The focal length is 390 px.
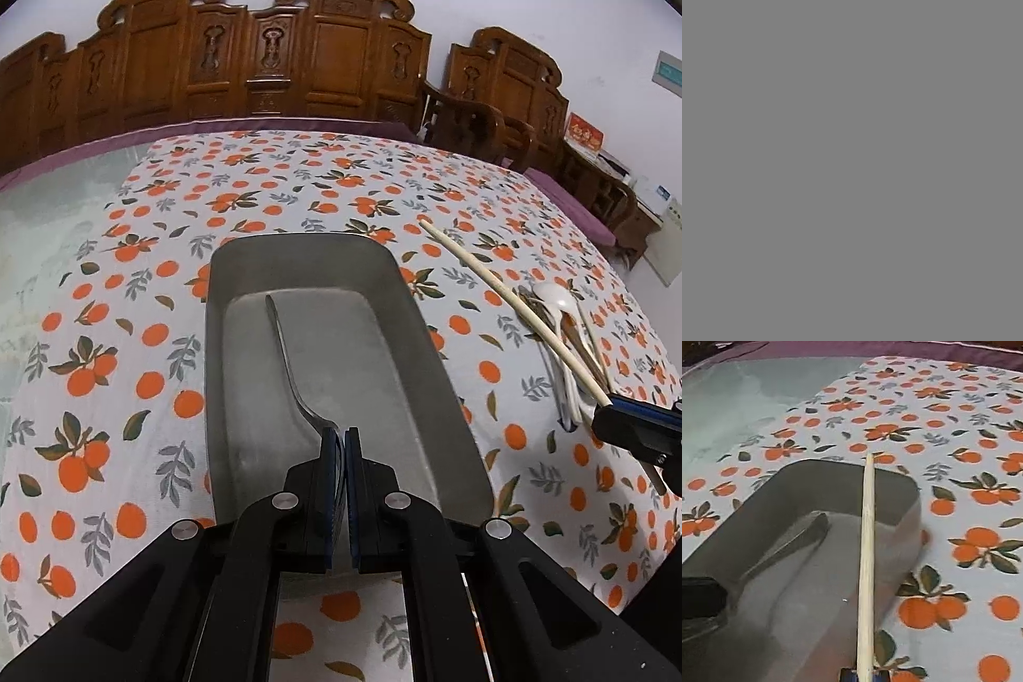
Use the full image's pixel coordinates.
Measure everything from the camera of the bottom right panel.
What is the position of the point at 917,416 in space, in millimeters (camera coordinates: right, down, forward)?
(81, -123, 489)

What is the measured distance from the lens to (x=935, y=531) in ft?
1.032

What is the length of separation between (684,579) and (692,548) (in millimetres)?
166

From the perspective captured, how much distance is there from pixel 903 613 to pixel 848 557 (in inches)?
2.66

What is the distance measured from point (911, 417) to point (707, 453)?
27.6 centimetres

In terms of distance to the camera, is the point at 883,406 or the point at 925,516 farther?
the point at 883,406

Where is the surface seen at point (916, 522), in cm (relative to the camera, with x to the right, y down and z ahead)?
(4.4, 0.7, 26.8)

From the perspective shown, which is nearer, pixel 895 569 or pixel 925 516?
pixel 895 569

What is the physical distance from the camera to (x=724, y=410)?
64.9cm

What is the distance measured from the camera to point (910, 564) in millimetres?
279

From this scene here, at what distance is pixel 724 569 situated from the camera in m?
0.281

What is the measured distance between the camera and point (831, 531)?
328mm

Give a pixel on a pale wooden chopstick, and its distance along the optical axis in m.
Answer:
(865, 564), 0.163 m

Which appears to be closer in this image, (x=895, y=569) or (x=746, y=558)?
(x=895, y=569)

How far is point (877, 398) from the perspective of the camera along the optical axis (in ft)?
1.824

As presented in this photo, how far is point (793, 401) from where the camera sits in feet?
1.997

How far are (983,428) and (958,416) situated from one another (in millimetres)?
45

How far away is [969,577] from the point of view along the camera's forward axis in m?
0.270
